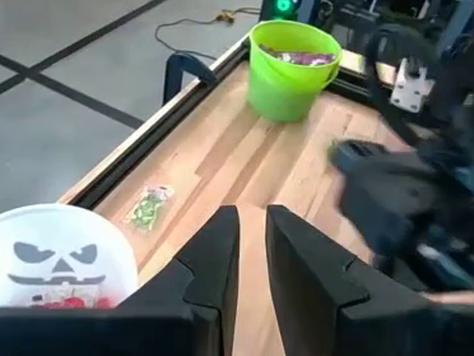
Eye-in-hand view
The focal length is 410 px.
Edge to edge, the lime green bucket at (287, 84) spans 0.132m.
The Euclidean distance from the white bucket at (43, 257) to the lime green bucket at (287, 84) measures 0.410m.
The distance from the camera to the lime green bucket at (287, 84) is 0.623m.
